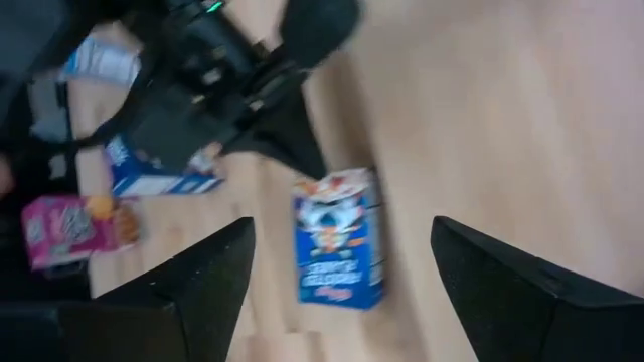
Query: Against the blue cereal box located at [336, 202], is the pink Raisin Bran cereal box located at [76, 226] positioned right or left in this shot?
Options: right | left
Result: left
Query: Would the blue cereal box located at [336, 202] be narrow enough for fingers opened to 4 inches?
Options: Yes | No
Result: Yes
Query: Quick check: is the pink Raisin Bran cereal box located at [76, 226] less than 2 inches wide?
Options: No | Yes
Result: No
